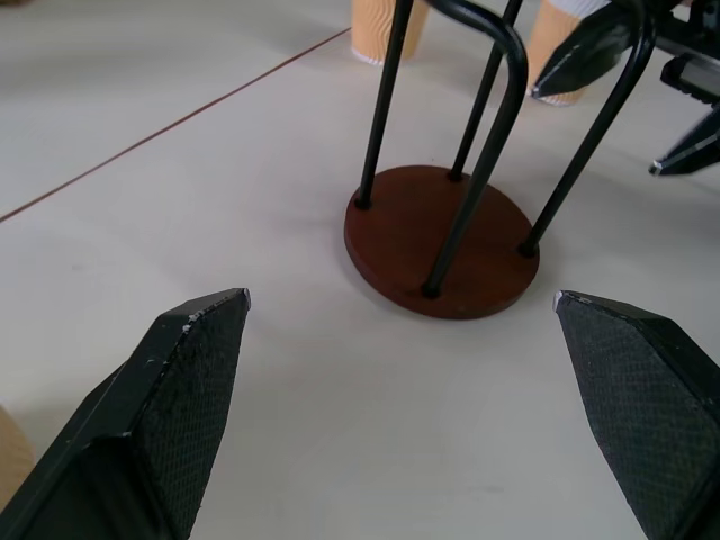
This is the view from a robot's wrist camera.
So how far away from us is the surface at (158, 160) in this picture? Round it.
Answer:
10 inches.
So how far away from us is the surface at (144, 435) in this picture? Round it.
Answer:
2 inches.
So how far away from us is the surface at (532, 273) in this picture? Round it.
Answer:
9 inches.
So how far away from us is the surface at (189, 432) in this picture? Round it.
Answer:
3 inches.
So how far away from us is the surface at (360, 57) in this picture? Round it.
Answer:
14 inches.
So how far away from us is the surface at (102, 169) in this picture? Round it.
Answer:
9 inches.
